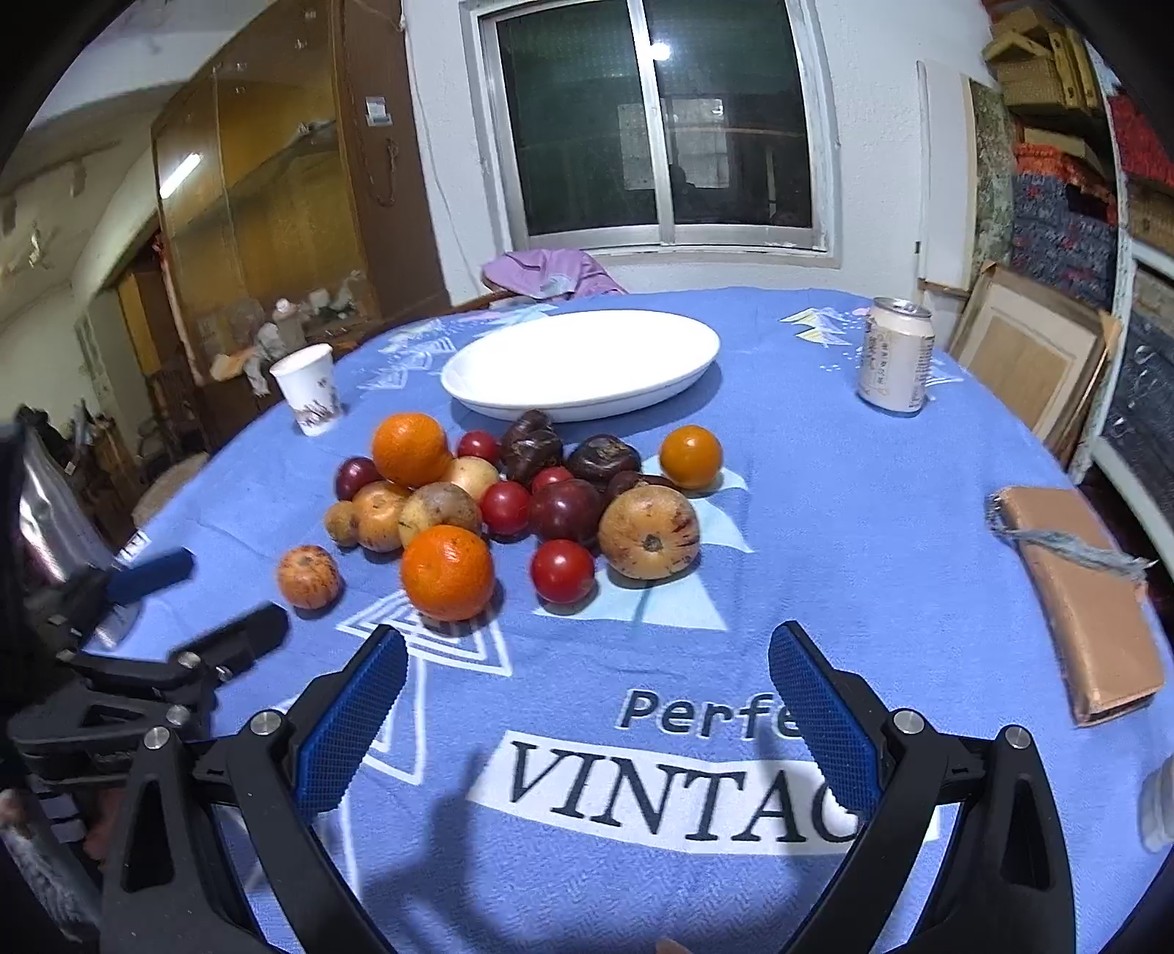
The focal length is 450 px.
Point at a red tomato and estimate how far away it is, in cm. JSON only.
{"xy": [560, 568], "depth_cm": 20.2}
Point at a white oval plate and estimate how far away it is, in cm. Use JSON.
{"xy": [585, 365], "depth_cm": 44.5}
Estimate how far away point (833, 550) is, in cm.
21.4
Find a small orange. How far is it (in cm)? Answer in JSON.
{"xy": [446, 571], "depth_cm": 19.1}
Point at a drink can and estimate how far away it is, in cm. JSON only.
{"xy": [899, 336], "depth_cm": 27.9}
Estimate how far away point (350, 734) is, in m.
0.074
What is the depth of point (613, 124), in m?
1.159
